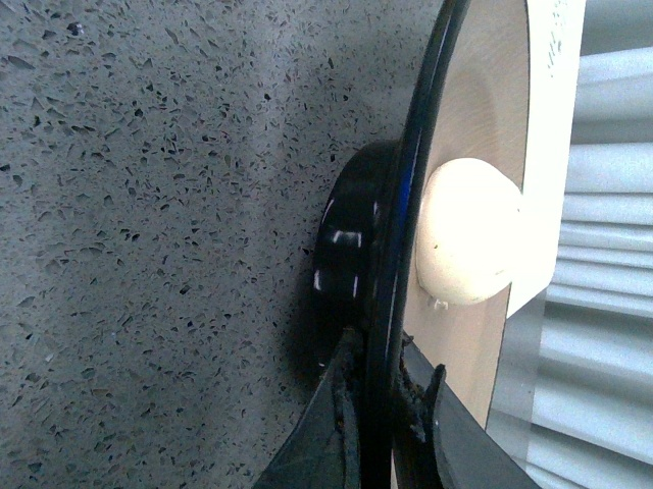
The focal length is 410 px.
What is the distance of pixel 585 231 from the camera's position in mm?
531

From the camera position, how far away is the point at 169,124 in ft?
0.341

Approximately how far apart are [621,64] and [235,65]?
0.555 m

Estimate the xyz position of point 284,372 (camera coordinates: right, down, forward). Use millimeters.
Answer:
(-15, 44, 147)

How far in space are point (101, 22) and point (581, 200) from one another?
1.928 feet

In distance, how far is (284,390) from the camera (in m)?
0.148

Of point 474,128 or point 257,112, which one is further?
point 474,128

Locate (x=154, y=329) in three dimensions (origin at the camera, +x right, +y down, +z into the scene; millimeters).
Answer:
(-46, 21, 108)

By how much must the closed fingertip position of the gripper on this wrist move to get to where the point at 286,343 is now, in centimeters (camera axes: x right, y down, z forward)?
(-2.2, 1.1, 4.5)

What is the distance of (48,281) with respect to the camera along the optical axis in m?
0.088

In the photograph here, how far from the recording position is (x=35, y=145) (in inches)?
3.29

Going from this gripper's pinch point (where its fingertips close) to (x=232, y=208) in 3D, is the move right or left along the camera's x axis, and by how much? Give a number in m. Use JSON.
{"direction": "left", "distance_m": 0.036}

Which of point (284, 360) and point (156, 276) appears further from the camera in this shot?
point (284, 360)

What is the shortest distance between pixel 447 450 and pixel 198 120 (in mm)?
97

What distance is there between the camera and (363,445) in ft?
0.245

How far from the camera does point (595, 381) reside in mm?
564

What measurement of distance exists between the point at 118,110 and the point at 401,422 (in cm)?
9.3

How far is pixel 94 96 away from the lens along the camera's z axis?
0.090 m

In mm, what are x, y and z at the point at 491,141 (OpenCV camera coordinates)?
(79, -52, 194)

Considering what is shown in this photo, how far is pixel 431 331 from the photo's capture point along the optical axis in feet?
0.573

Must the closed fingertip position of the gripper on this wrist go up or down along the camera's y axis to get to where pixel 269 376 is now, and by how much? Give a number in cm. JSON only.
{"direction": "down", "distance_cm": 2.2}

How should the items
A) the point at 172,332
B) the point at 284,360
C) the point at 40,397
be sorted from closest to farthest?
the point at 40,397
the point at 172,332
the point at 284,360

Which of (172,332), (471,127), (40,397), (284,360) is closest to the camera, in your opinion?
(40,397)

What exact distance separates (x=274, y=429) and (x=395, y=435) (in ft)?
0.259

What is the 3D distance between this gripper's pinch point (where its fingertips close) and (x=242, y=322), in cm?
4.6

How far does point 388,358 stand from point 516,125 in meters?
0.187
